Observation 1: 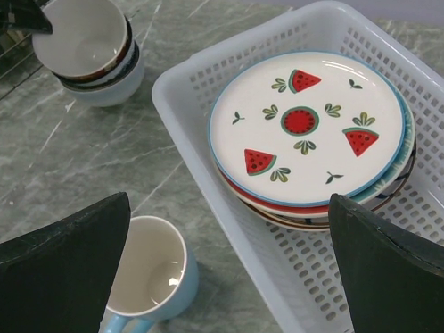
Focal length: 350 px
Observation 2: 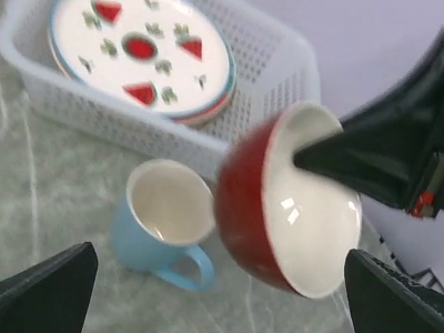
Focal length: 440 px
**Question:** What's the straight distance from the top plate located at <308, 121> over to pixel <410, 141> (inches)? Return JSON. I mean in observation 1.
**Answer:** {"result_in": 4.1}

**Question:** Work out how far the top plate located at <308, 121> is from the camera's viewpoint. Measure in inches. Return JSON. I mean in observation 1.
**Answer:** {"result_in": 14.9}

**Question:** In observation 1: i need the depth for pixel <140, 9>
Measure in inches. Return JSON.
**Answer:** {"result_in": 25.0}

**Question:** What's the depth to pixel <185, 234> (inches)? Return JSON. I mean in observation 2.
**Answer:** {"result_in": 16.7}

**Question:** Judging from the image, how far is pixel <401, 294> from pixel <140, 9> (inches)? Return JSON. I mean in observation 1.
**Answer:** {"result_in": 26.2}

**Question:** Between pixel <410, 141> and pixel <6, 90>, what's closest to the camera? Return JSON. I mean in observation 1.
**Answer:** {"result": "pixel <410, 141>"}

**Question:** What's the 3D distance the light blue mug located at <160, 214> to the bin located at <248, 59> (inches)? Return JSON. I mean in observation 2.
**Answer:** {"result_in": 11.9}

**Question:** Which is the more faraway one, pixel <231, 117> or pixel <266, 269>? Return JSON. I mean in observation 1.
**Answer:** {"result": "pixel <231, 117>"}

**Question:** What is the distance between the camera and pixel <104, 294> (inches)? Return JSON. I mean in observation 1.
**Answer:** {"result_in": 4.9}

